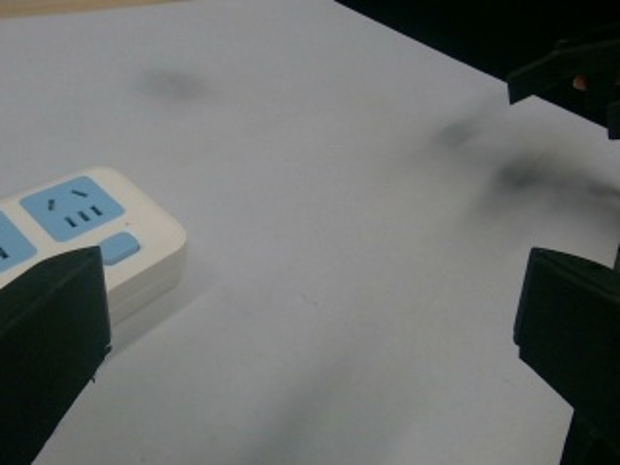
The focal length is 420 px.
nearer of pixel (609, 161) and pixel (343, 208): pixel (343, 208)
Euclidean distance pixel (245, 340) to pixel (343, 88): 11.6 inches
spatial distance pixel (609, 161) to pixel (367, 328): 14.8 inches
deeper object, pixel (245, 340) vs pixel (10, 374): pixel (245, 340)
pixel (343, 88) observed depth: 16.2 inches
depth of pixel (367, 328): 8.7 inches
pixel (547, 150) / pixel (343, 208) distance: 10.4 inches
